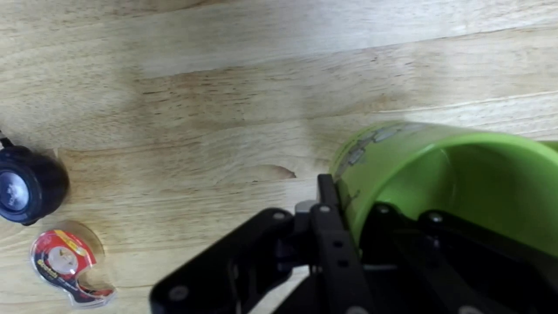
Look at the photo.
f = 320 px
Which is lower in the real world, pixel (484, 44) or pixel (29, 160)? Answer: Pixel (484, 44)
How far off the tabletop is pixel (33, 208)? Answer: 3.5 cm
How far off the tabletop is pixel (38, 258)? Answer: 1.7 cm
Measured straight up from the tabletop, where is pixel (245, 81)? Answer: 0.0 cm
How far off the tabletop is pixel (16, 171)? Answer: 3.3 cm
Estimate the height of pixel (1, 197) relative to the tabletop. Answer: 3.2 cm
